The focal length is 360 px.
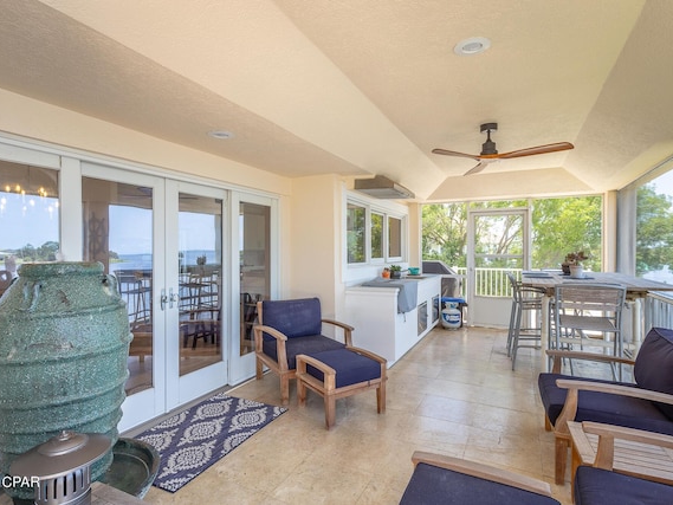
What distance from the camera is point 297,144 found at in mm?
3107

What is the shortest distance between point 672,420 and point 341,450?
195 centimetres

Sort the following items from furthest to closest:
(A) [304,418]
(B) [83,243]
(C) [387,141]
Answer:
(C) [387,141]
(A) [304,418]
(B) [83,243]

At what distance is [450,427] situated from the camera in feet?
9.35

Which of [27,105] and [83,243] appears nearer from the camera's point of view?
[27,105]

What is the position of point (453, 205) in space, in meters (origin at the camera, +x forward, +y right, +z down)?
(7.53, 2.44, -0.99)

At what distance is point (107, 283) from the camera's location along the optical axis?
1488mm

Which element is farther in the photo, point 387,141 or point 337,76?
point 387,141

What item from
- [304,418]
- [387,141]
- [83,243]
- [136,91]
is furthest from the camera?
[387,141]

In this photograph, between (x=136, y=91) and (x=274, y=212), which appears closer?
(x=136, y=91)

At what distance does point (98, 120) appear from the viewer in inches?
97.1

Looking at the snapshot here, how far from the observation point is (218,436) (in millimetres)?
2696

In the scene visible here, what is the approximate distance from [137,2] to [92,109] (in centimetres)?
102

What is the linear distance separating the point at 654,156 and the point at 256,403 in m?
4.52

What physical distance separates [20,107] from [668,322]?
601 centimetres

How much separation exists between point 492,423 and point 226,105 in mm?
3104

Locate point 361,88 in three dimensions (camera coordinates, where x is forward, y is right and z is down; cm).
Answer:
(281, 19, -128)

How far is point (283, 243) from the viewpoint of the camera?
14.6ft

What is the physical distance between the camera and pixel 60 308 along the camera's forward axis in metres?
1.28

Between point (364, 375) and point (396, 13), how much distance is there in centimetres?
255

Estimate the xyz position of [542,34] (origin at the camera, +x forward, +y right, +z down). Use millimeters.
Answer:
(2087, 1183, -1253)

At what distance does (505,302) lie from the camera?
6274 millimetres

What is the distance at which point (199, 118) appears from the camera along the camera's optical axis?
2494 mm
